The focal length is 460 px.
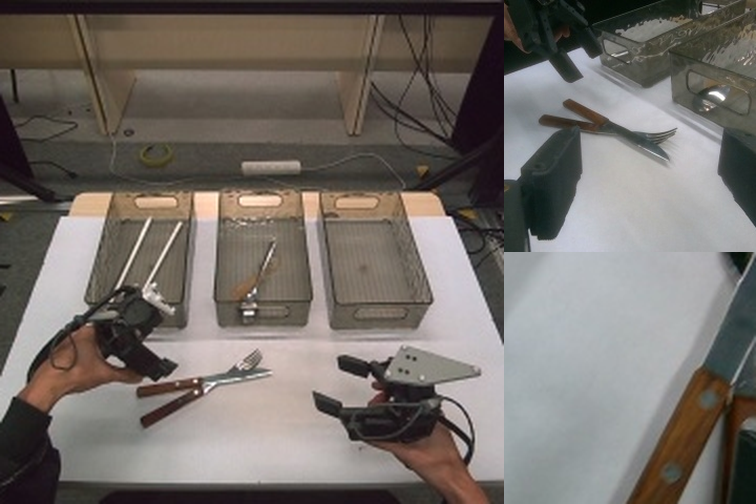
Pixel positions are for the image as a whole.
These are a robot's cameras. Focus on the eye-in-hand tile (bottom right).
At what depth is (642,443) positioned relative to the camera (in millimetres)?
167

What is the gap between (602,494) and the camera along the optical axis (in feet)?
0.528

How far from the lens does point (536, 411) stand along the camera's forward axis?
163 mm

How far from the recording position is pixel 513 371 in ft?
0.539

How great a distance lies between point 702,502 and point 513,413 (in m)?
0.074

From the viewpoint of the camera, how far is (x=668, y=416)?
17.1 cm

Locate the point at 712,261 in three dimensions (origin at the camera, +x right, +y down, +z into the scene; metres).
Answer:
(0.029, -0.043, 0.185)

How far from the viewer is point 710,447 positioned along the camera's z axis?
0.171m

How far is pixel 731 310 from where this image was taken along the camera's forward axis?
0.174m

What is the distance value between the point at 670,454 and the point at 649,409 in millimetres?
20

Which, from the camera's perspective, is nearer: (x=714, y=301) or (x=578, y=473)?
(x=578, y=473)

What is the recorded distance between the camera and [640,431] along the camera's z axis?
168 millimetres

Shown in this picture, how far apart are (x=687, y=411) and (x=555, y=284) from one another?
6.7 centimetres

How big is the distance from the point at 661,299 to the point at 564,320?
0.121 feet

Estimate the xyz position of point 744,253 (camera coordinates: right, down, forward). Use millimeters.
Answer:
(40, -45, 186)

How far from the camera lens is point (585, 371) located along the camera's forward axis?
169 millimetres

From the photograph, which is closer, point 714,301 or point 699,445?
point 699,445

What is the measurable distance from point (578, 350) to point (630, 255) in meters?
0.041

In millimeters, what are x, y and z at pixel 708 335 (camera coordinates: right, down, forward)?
(27, -15, 179)

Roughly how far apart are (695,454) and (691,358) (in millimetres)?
36
